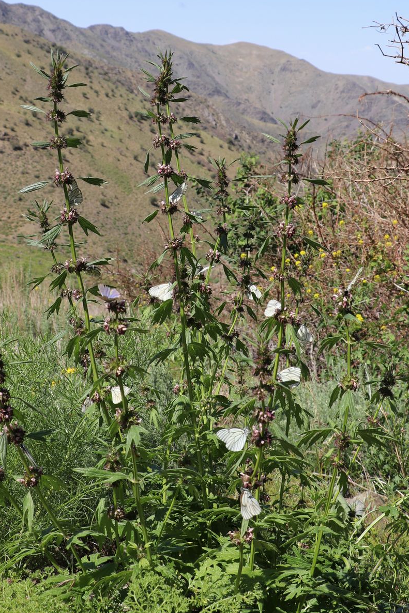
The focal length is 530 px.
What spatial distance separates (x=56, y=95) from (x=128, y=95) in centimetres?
5382

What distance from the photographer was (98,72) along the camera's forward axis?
53.1 metres

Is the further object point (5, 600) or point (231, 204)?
point (231, 204)

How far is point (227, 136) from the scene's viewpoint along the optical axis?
53564 millimetres

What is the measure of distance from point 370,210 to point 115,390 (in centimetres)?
597

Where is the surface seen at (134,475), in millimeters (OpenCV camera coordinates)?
(-249, 600, 1877)

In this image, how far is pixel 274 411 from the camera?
78.1 inches

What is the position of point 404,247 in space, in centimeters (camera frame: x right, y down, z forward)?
(235, -69, 627)

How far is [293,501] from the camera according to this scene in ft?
11.5

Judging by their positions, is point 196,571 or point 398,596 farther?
point 398,596

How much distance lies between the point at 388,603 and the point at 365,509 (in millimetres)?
1081

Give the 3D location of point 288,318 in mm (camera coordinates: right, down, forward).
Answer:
(324, 48, 2047)

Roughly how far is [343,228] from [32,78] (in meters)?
46.3

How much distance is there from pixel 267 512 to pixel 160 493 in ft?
1.74

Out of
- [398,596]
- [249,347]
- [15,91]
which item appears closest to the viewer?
[398,596]

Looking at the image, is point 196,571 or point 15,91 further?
point 15,91

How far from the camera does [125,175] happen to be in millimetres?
39496

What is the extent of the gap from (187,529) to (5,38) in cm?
5741

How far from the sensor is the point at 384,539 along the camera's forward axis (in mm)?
3287

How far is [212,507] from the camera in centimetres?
240

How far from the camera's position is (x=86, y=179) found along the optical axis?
2007mm

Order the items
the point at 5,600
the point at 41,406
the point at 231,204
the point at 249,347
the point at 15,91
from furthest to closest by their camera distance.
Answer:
the point at 15,91, the point at 231,204, the point at 249,347, the point at 41,406, the point at 5,600

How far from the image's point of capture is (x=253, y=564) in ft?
6.67
